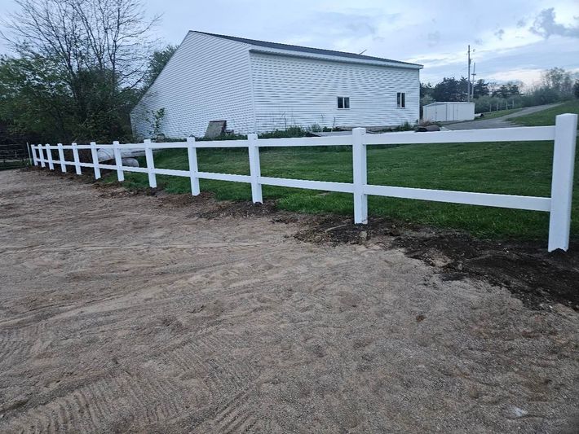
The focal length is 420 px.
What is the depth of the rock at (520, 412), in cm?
214.3
